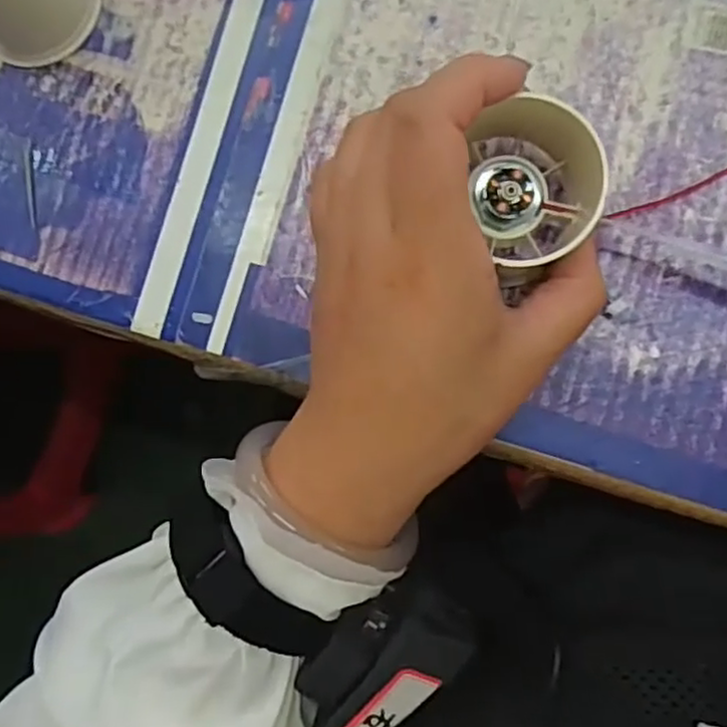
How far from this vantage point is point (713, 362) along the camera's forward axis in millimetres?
248

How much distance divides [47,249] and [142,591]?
0.138 m

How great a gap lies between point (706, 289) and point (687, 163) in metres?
0.046

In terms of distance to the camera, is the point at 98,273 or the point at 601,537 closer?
the point at 98,273

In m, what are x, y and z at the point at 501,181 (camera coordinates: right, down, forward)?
(0.044, -0.059, 0.223)

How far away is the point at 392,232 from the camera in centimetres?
19.5

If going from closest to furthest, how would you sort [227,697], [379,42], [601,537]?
[227,697] → [379,42] → [601,537]

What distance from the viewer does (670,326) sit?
0.824ft

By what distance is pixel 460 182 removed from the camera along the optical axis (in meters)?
0.189

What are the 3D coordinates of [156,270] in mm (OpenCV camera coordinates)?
(-82, -37, 268)

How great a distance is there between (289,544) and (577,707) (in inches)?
4.83

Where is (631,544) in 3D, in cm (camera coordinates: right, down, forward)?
(11.3, 7.7, 30.3)

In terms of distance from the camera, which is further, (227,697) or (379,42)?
(379,42)

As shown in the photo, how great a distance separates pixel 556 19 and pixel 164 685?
276mm

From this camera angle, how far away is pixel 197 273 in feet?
0.872

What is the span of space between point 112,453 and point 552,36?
0.875m

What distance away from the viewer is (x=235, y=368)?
266mm

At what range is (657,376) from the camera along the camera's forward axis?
0.250 meters

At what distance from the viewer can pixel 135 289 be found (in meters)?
0.269

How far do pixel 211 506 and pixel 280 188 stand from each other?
0.399 ft

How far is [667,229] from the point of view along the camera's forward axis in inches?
9.88

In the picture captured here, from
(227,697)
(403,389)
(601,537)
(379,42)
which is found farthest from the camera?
(601,537)

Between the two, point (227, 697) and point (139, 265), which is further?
point (139, 265)
